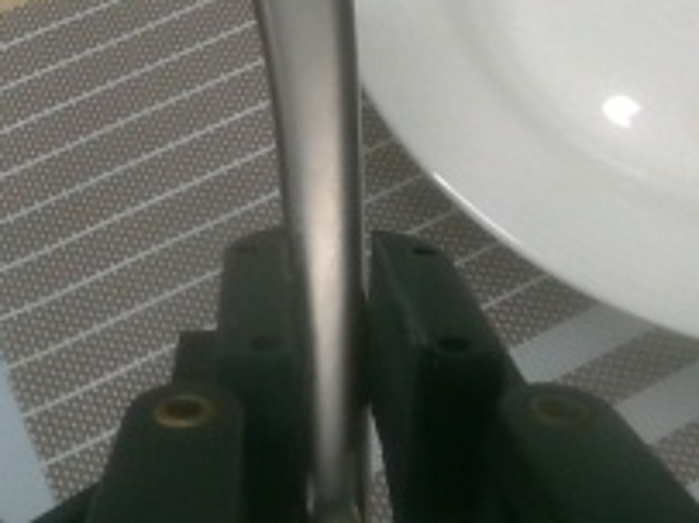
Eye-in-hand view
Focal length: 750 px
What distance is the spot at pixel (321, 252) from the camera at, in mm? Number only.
94

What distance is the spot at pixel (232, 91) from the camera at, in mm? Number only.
204

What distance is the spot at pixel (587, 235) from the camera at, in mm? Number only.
166

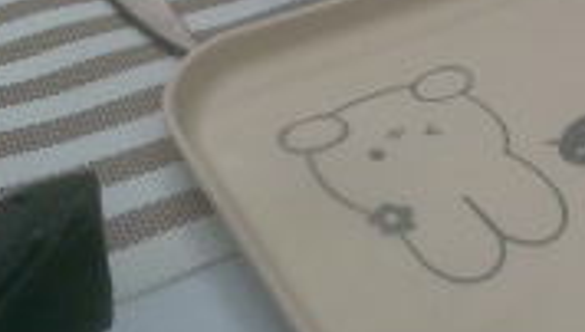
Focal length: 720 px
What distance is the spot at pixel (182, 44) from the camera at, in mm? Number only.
236

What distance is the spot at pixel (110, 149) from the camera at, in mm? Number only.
209

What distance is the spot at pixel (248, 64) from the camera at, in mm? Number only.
226

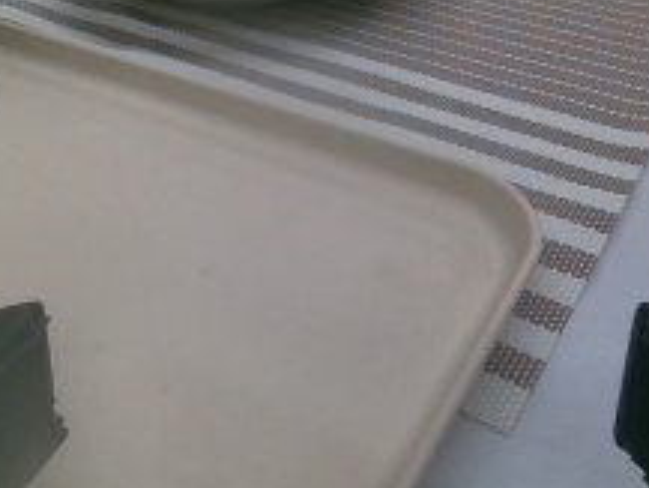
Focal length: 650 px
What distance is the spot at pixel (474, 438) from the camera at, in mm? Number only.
155

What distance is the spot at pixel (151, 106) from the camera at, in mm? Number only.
256

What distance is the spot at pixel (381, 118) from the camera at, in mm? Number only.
257

